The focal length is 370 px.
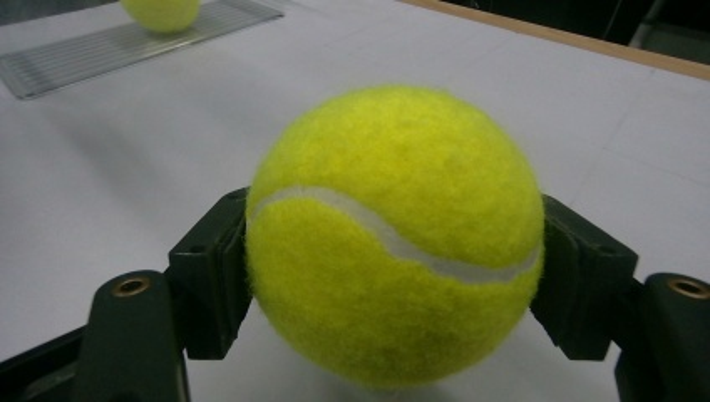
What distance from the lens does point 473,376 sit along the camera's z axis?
12.7cm

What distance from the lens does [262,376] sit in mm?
126

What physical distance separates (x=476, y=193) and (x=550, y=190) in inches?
6.77

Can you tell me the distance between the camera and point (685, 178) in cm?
20.4

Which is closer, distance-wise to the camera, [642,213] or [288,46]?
[642,213]

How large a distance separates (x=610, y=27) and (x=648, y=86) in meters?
1.325

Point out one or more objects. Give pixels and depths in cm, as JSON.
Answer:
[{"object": "fuzzy round tennis ball", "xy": [394, 240], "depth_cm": 4.7}]

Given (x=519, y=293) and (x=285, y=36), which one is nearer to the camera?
(x=519, y=293)

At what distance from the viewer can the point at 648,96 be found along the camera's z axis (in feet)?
0.884

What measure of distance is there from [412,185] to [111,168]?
0.214 m

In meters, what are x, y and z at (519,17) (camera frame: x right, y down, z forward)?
(0.703, -0.778, 1.536)

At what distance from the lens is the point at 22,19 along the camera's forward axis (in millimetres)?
364

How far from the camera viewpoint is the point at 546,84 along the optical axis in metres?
0.281

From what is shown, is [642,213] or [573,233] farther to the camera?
[642,213]

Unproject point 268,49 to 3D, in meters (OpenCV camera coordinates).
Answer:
(-0.076, -0.135, 0.324)

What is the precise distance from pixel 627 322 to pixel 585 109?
9.45 inches

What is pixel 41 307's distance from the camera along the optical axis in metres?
0.143

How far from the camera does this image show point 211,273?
0.212 feet
